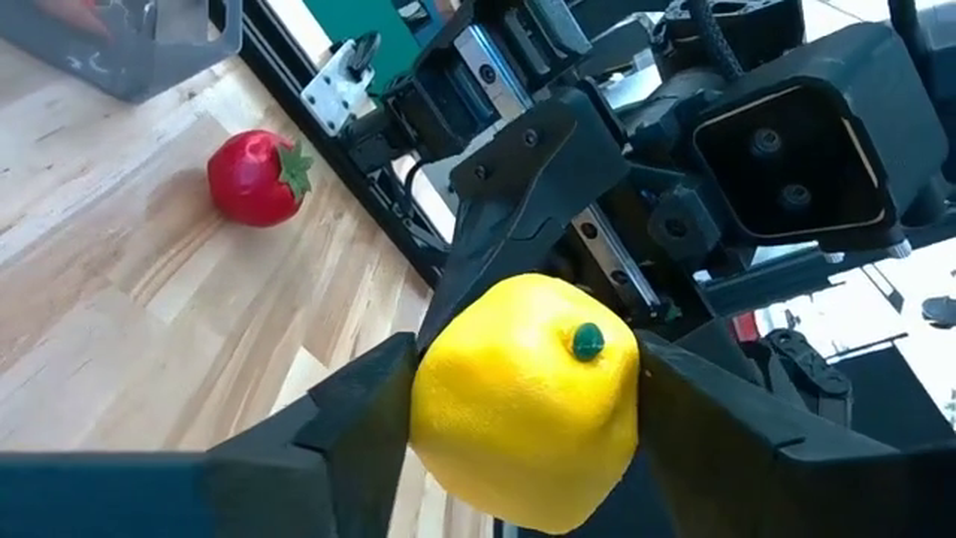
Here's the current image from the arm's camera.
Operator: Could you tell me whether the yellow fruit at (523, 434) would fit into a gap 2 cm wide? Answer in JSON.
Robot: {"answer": false}
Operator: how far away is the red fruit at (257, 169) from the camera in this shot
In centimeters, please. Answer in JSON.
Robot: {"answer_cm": 33.1}
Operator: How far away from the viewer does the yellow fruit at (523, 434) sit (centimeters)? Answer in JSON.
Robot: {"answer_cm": 8.6}
